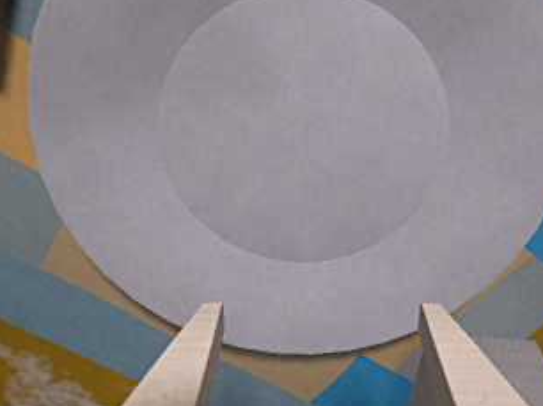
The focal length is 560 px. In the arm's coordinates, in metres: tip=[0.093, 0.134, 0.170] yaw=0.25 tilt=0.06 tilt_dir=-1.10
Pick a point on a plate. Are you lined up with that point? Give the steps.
Plate: pixel (302, 110)
Going straight down, the gripper lands at: (312, 128)
Offset right in the picture ≈ -0.005 m
Offset up in the picture ≈ 0.009 m
Picture right, in the arm's axes = (cos(yaw), sin(yaw)) = (cos(0.25), sin(0.25)) = (0.969, 0.247)
Picture up, in the arm's axes = (-sin(yaw), cos(yaw)) = (-0.247, 0.969)
Move = offset right × picture right + offset up × picture up = -0.005 × (0.969, 0.247) + 0.009 × (-0.247, 0.969) = (-0.007, 0.007) m
Target = tip + move = (0.093, 0.134) + (-0.007, 0.007) = (0.086, 0.141) m
Length of the move = √((-0.007)² + 0.007²) = 0.010 m
Lined up (within 0.02 m)? 0.010 < 0.02, so yes
